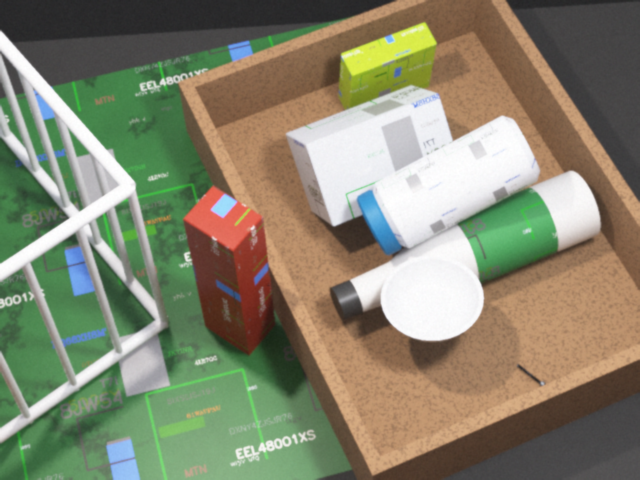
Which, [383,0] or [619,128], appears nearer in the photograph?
[619,128]

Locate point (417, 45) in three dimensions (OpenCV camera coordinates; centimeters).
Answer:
(8.6, -17.1, 128.6)

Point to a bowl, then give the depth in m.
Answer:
(432, 298), 1.193 m

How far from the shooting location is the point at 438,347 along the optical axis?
4.006 ft

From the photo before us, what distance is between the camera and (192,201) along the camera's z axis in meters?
1.303

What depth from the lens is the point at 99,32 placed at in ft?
8.373

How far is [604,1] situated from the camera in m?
2.558

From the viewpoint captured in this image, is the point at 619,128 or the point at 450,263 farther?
the point at 619,128

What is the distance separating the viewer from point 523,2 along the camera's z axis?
256.2 centimetres

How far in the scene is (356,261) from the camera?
126.4cm

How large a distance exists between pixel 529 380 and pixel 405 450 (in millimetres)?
157

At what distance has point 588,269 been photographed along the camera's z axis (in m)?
1.255

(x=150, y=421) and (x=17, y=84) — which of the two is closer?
(x=150, y=421)

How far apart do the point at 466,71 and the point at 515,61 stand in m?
0.063

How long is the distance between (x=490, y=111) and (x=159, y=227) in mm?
320

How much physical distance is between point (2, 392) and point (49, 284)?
0.347ft

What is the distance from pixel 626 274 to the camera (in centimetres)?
125.1

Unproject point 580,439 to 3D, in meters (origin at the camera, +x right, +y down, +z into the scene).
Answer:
(0.210, 0.161, 1.180)
